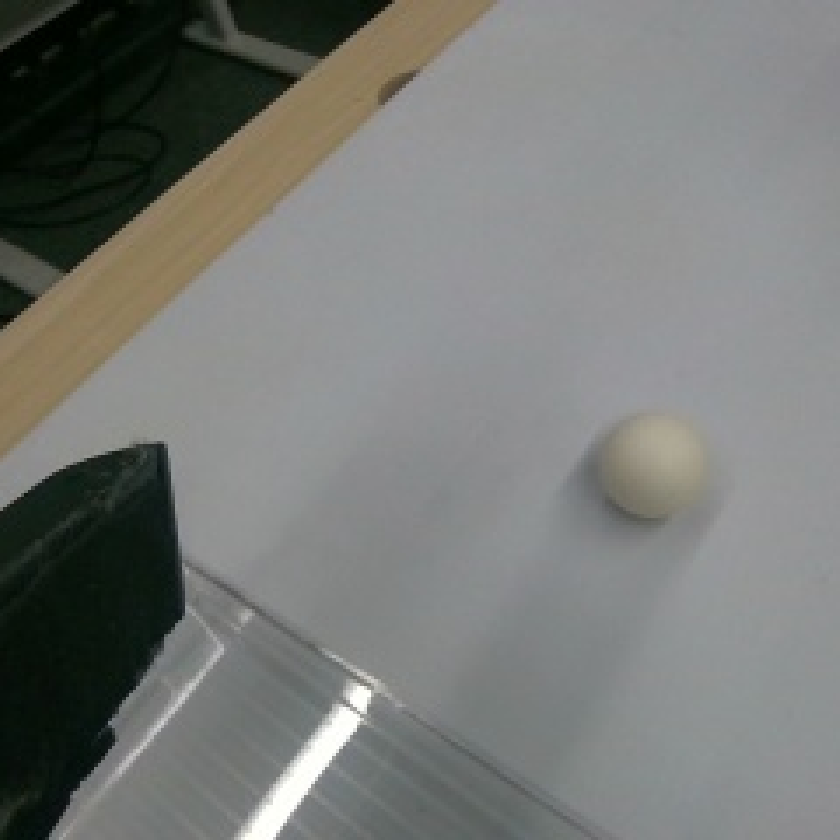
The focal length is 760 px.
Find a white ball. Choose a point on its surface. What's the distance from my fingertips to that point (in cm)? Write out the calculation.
Where the fingertips would meet: at (552, 463), depth: about 11.2 cm
White ball: at (656, 456), depth: about 26.9 cm
Ahead = object depth - fingertip depth = 26.9 - 11.2 = 15.7 cm
Right of the fingertips: about 5.2 cm
Down from the fingertips: about 0.7 cm
Straight-line distance = sqrt(ahead^2 + right^2 + down^2) = sqrt(15.7^2 + 5.2^2 + 0.7^2) = 16.6 cm
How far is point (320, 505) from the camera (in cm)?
31.4
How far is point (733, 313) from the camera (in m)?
0.347
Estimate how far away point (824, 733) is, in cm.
24.8
